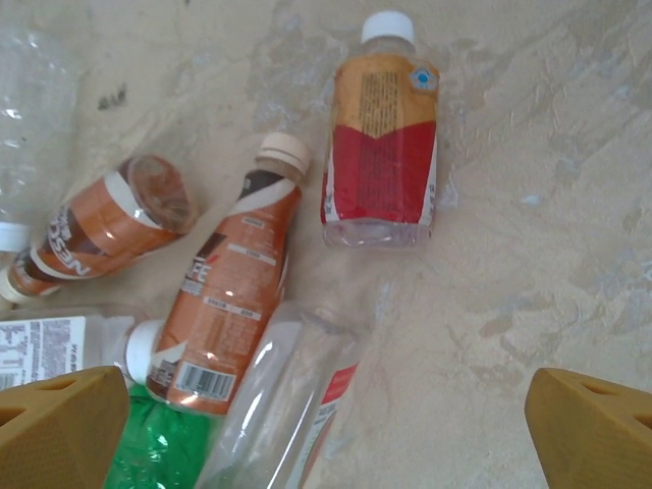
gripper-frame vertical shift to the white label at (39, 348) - down 10.8 centimeters
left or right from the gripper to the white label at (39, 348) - left
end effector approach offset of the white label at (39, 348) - 13.1 centimeters
